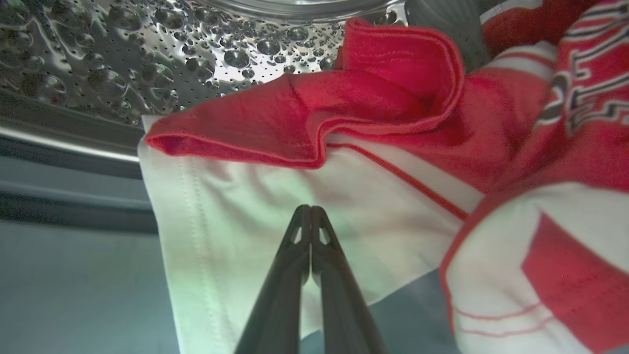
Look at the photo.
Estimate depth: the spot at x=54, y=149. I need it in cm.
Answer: The spot at x=54, y=149 appears at a camera distance of 9.0 centimeters.
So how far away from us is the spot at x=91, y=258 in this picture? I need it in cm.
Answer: Looking through the camera, the spot at x=91, y=258 is about 8.3 centimeters away.
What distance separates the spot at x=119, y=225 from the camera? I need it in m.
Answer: In camera coordinates, the spot at x=119, y=225 has a depth of 0.093 meters.
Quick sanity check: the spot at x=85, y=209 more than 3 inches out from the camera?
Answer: Yes
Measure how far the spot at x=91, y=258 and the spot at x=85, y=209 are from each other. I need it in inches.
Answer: The 3D distance between the spot at x=91, y=258 and the spot at x=85, y=209 comes to 0.8 inches.
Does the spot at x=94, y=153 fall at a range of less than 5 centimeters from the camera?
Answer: No
